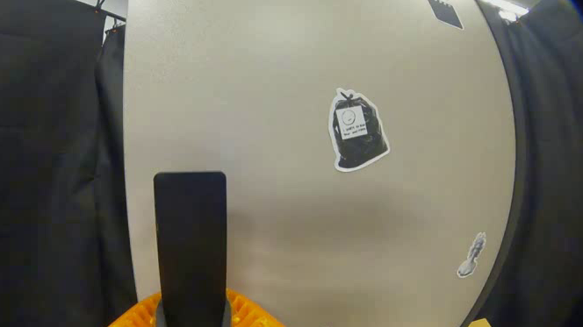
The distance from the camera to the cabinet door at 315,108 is 16.7 cm.
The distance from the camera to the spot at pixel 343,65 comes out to 16.4 cm.
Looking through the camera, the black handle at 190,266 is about 11.5 cm away.
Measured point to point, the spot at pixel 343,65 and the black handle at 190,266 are 15.4 cm apart.
